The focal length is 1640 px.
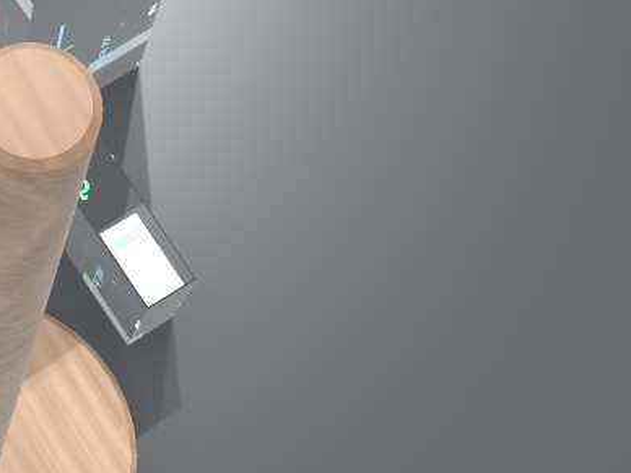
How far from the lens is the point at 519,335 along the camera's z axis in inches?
31.06

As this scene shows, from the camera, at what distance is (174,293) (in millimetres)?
684

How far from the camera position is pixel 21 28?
0.640 meters

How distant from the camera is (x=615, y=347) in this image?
0.799 meters

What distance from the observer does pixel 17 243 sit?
336 mm

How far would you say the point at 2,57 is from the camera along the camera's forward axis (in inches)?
11.62
